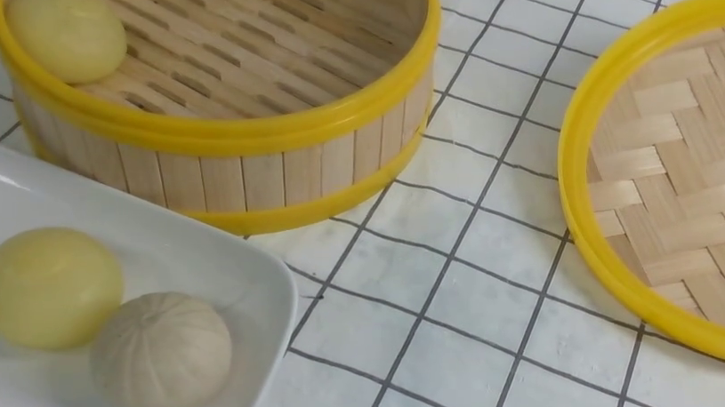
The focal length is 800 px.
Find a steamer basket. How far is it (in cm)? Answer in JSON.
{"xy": [249, 125], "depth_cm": 35.0}
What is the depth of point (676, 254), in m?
0.394
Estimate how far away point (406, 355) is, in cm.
35.9
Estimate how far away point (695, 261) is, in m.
0.392
